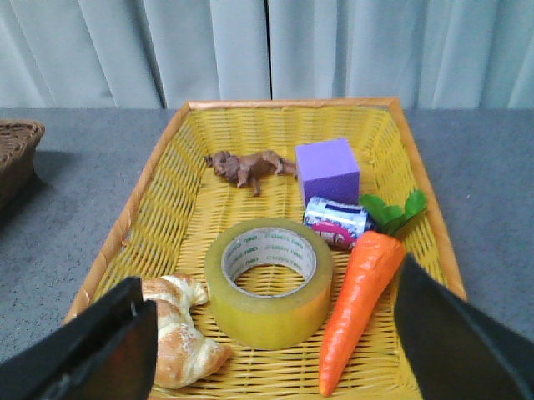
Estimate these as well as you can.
Of the toy carrot and the yellow basket located at (180, 206), which one is closer to the gripper's fingertips?
Answer: the toy carrot
Of the purple block located at (327, 164) and the tape, which one is closer to the gripper's fingertips?
Answer: the tape
